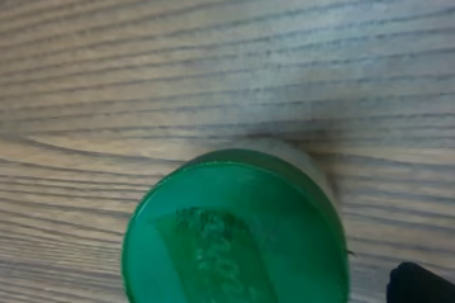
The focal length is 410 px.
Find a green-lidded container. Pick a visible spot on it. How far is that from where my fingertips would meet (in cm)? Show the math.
Where the fingertips would meet: pixel (191, 282), depth ≈ 9.5 cm
Green-lidded container: pixel (237, 261), depth ≈ 11.4 cm
Ahead = object depth - fingertip depth = 11.4 - 9.5 = 1.9 cm
Right of the fingertips ≈ 1.3 cm
Down from the fingertips ≈ 0.1 cm
Total distance = √(ahead² + right² + down²) = √(1.9² + 1.3² + 0.1²) = 2.3 cm
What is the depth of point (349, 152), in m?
0.183
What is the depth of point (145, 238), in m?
0.122
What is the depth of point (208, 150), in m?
0.201
